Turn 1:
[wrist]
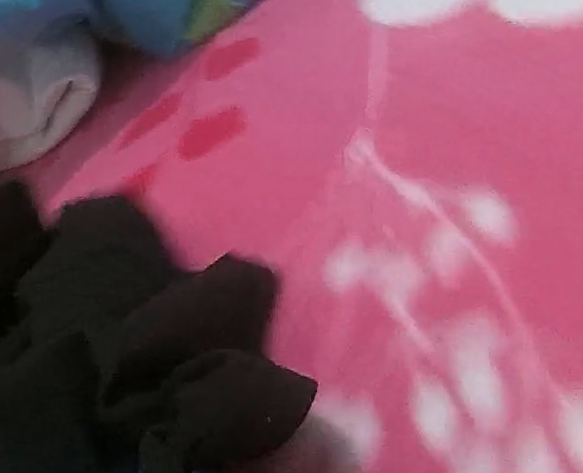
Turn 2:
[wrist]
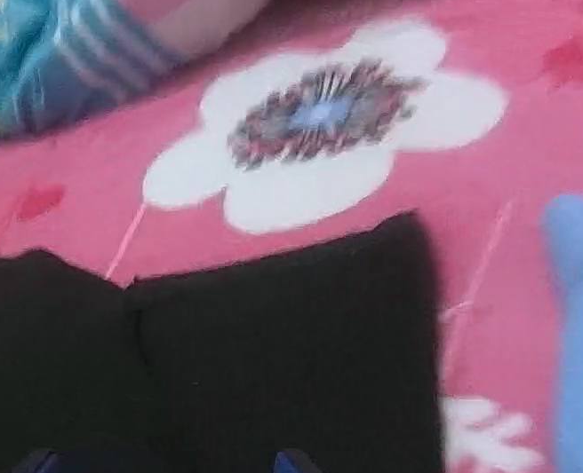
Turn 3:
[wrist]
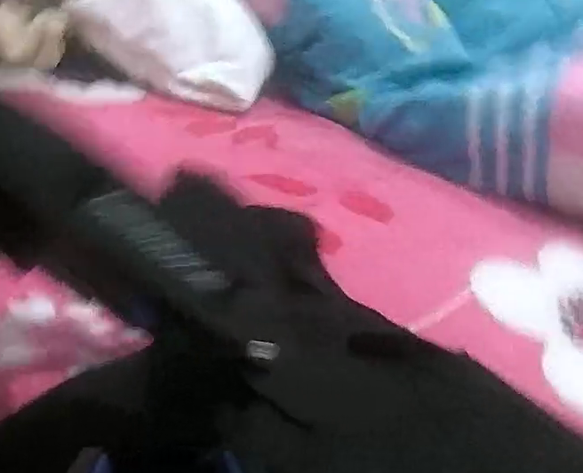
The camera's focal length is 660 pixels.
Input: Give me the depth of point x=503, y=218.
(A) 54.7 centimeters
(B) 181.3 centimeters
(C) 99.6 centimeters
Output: (A)
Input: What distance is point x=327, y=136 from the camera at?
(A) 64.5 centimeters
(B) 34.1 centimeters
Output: (A)
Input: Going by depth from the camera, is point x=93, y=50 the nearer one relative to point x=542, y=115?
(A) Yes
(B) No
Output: (B)
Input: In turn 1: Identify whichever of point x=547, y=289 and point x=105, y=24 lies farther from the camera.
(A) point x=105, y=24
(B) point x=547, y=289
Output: (A)
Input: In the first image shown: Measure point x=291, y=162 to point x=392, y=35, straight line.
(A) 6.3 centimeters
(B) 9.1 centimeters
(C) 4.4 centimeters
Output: (B)
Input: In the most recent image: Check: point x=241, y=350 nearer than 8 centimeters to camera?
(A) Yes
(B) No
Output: (B)
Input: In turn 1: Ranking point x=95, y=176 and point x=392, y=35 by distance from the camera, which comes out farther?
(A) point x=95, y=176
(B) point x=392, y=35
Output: (A)
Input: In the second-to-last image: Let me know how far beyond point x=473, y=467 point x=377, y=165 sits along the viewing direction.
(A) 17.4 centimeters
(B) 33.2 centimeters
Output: (A)
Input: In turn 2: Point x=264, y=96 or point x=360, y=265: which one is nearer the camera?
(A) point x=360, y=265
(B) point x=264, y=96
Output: (A)
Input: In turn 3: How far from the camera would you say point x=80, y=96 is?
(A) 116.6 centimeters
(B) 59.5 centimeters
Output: (B)
